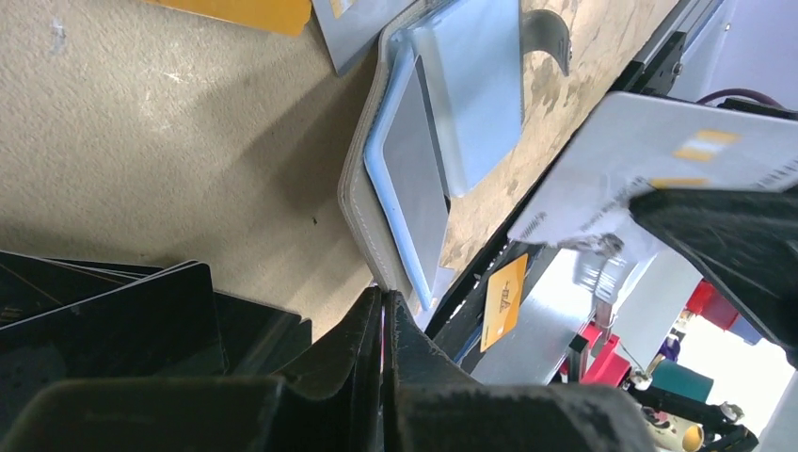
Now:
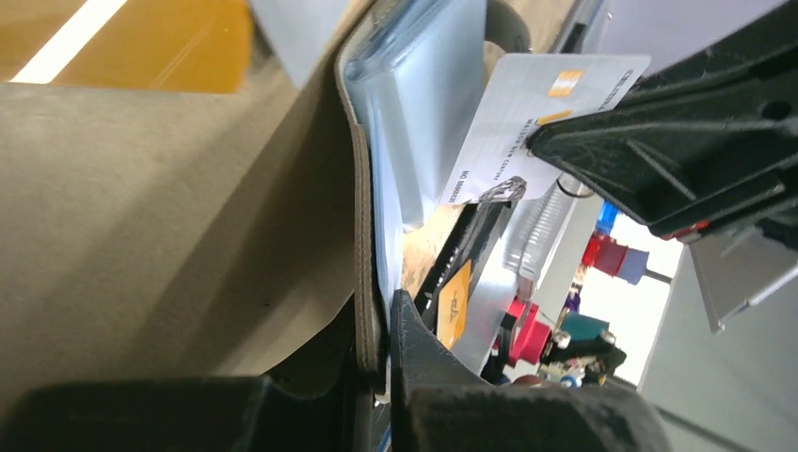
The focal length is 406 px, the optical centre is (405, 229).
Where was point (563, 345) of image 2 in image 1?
[641, 387]
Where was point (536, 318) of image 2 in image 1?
[615, 351]
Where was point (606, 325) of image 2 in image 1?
[710, 382]
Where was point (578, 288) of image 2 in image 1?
[679, 336]
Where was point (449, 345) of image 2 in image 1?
[496, 337]
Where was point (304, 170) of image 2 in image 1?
[355, 117]
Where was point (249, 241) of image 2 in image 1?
[306, 163]
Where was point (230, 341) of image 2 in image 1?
[283, 241]
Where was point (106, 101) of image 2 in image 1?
[219, 36]
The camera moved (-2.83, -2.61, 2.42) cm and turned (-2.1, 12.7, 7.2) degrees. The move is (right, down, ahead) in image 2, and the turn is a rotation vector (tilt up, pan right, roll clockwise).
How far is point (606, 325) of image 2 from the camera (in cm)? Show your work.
Match in image 1: (710, 382)
Lens distortion: small
Without the rotation = (710, 382) rotated by (2.1, -12.7, -7.2) degrees = (598, 318)
Parallax in x = 598 − 606 = -8 px, too small to triangulate
Estimated depth ≈ 246.6 cm
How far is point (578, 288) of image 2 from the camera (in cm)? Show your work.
Match in image 1: (679, 336)
Lens distortion: small
Without the rotation = (679, 336) rotated by (2.1, -12.7, -7.2) degrees = (571, 284)
Parallax in x = 571 − 578 = -7 px, too small to triangulate
Estimated depth ≈ 273.1 cm
